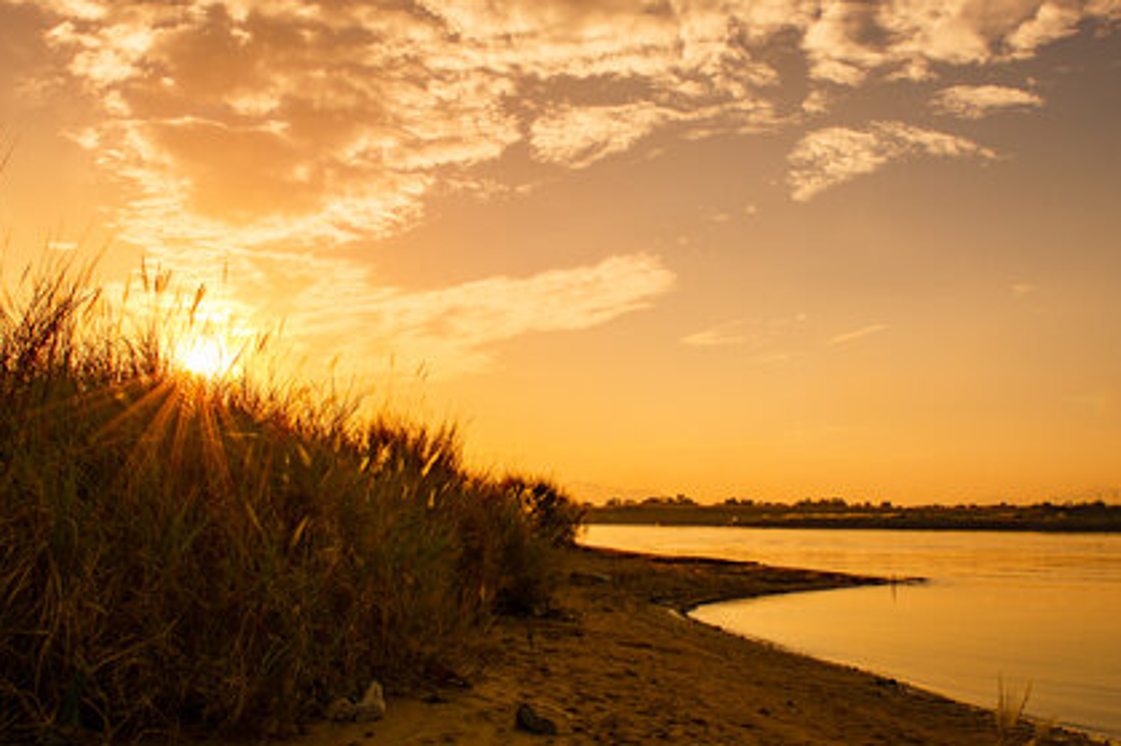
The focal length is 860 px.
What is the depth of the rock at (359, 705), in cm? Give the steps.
Opposite edges: (328, 716), (383, 687)
True size ≈ 29.3 cm
Apparent size = √((383 - 328)² + (716 - 687)²) = 62 px
Depth = focal length · true size / apparent size = 860 · 29.3 / 62 = 406.4 cm
